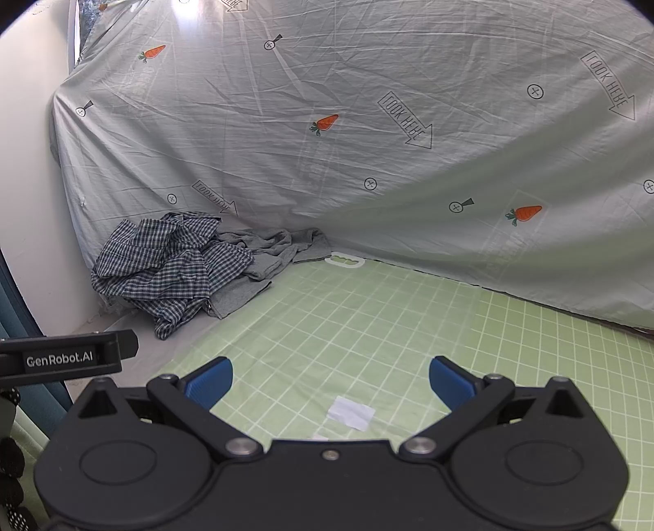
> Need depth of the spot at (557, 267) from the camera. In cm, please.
It's 46.6 cm away.
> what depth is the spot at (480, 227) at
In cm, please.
Approximately 53.8 cm.
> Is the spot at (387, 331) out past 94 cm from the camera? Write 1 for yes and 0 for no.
0
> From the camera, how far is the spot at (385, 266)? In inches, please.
Roughly 26.6 in.
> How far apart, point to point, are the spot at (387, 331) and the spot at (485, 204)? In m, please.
Estimated: 0.302 m.
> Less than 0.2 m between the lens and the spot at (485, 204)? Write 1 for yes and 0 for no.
0
